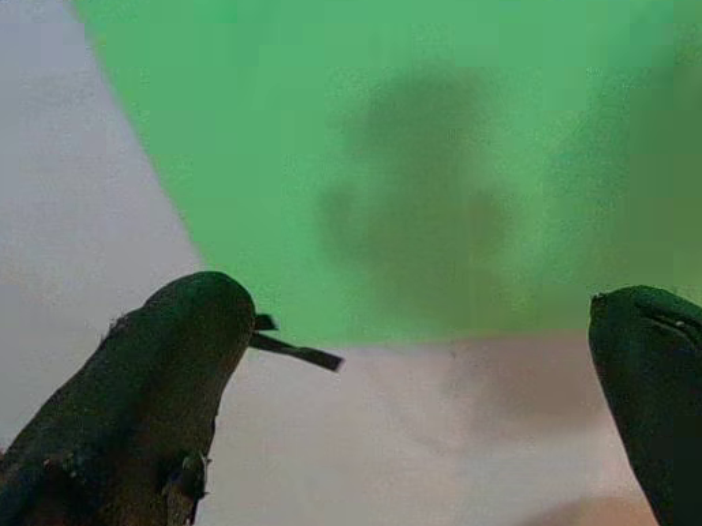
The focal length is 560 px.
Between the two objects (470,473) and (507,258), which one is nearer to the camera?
(507,258)

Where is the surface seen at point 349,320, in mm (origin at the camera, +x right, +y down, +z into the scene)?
(-1, 40, 382)

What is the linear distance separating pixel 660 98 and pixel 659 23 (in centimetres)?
3.6

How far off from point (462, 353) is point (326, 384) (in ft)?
0.37

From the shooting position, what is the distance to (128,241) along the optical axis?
14.00 inches

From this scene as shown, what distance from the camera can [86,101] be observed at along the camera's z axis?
0.29 m

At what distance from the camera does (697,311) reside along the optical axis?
8.1cm

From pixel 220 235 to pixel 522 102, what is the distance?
0.19 m

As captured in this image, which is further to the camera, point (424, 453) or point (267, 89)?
point (424, 453)

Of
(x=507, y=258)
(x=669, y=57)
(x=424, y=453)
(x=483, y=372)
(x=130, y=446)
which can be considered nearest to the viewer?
(x=130, y=446)

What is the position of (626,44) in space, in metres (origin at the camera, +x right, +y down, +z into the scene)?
(0.120, -0.095, 0.236)

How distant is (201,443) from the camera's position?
0.08 m

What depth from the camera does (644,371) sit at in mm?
79

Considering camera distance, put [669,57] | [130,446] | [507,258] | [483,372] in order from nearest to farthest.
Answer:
[130,446]
[669,57]
[507,258]
[483,372]

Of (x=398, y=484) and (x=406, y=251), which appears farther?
(x=398, y=484)

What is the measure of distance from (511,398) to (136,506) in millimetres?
392

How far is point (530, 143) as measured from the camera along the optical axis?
0.28 meters

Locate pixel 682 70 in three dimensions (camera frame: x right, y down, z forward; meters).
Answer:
(0.148, -0.086, 0.241)

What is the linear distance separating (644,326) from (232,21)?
0.752 feet

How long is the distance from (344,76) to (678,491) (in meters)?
0.23

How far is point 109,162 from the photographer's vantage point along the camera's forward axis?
1.035 ft

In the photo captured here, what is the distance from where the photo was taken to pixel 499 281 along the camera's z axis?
340mm

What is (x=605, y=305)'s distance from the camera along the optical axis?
0.10m
